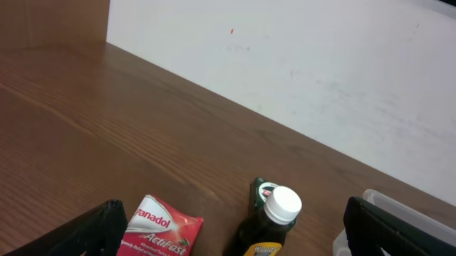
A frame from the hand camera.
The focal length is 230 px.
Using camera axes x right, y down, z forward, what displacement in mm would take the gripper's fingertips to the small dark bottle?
27, 72, 123
